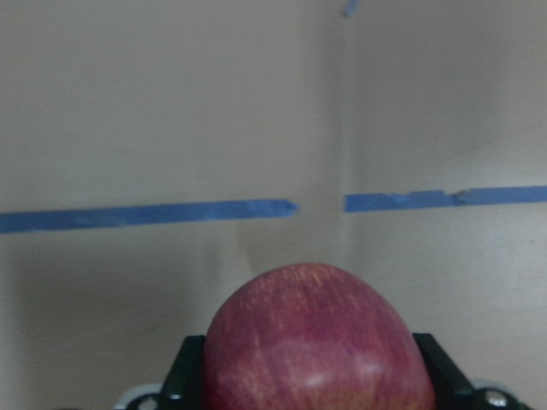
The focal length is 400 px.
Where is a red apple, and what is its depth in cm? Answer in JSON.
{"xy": [306, 337], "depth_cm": 12.1}
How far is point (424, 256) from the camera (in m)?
0.23
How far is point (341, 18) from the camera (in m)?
0.20
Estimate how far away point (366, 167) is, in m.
0.21
